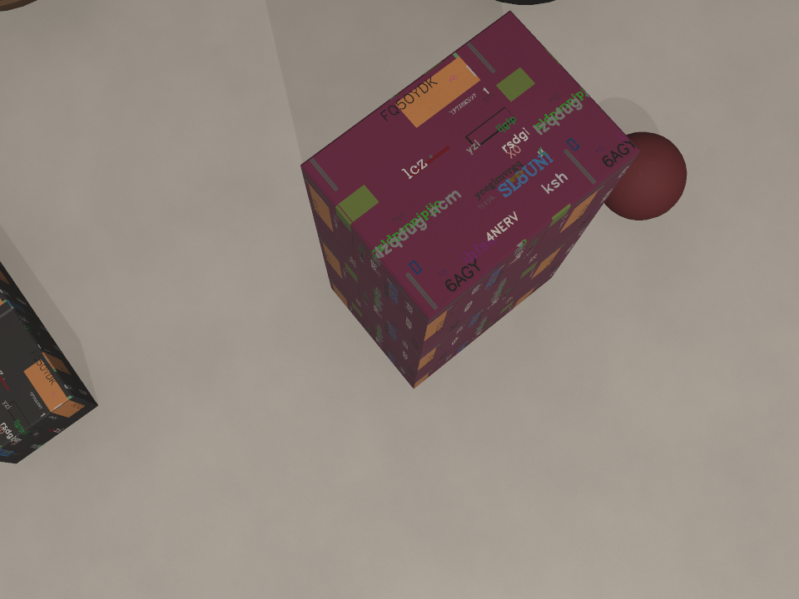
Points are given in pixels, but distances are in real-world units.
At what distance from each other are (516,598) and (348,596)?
0.08 metres

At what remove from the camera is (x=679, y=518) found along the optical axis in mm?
417

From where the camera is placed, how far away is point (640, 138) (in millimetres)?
420

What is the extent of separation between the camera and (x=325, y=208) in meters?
0.30

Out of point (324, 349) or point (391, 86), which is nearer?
point (324, 349)

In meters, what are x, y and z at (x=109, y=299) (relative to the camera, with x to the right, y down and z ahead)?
(-0.143, 0.000, 0.438)

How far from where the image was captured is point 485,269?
276mm

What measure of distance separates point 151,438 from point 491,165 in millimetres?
229

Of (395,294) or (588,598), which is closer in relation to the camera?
(395,294)

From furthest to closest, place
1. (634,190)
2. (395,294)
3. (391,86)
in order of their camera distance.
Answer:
(391,86)
(634,190)
(395,294)

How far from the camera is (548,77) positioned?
0.955 feet

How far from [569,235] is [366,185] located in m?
0.10

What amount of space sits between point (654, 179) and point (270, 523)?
0.787 ft

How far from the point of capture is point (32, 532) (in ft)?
1.35

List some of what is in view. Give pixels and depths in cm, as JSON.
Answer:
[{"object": "ball", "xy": [649, 179], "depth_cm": 41.2}]

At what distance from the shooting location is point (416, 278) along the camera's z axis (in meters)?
0.28

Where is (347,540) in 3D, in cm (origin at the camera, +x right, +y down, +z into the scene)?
(-2.4, 11.2, 41.2)

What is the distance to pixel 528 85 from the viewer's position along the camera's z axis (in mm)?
290
